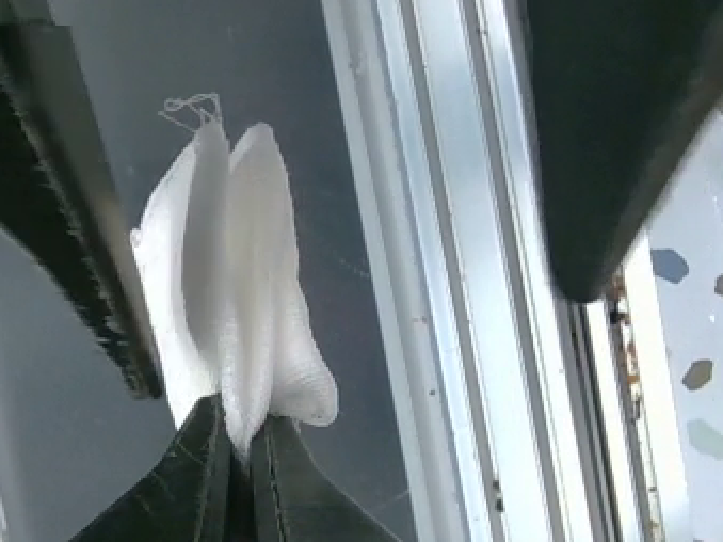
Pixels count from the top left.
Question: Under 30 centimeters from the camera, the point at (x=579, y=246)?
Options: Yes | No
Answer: Yes

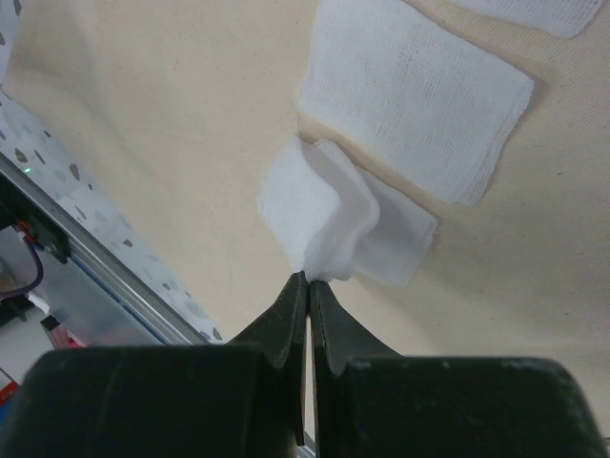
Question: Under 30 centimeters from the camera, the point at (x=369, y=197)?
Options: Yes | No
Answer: Yes

